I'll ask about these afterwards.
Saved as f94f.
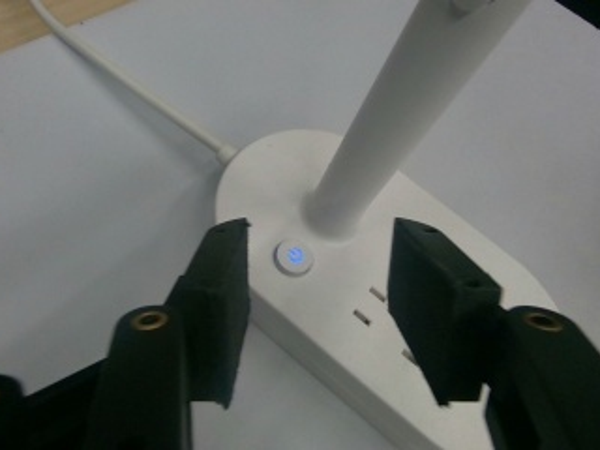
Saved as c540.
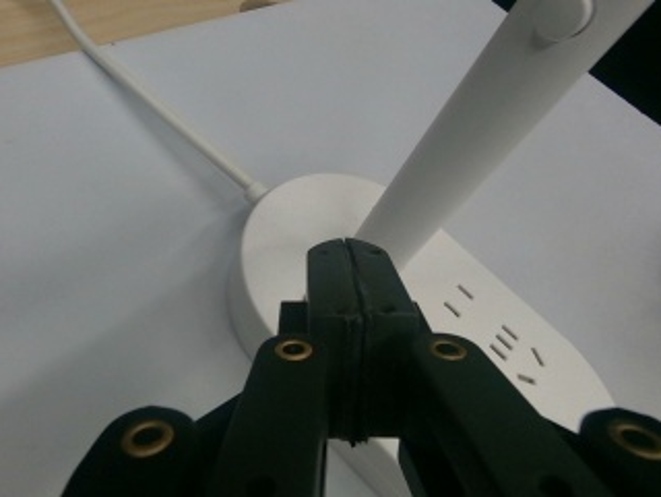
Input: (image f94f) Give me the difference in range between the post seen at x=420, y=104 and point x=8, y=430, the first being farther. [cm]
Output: 6.2 cm.
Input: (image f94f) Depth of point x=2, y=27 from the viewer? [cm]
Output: 24.6 cm.
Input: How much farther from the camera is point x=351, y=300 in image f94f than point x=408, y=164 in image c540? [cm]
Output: 2.8 cm.
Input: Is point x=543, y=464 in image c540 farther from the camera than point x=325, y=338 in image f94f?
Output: No.
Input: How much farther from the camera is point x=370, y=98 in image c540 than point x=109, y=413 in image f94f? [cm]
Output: 25.2 cm.
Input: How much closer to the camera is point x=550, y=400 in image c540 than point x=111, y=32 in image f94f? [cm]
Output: 6.1 cm.
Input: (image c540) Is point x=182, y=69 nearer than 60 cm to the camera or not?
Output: Yes.
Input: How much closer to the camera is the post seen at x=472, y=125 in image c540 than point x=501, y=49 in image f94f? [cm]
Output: 23.0 cm.
